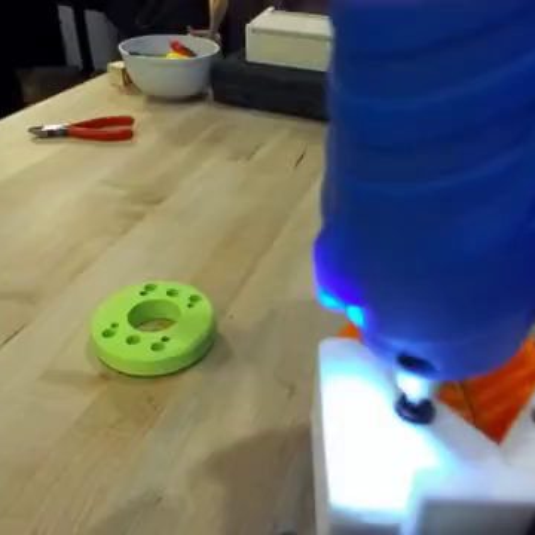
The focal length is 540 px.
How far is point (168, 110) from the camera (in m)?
0.811
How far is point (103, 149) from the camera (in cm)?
68.7
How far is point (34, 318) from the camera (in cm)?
41.8
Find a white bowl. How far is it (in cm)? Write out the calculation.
Pixel: (168, 63)
Edges: (125, 66), (211, 66)
Apparent size = 211 − 125 = 86 px
Physical size ≈ 12.6 cm
Distance = focal length × physical size / apparent size = 540 × 12.6 / 86 = 79.1 cm
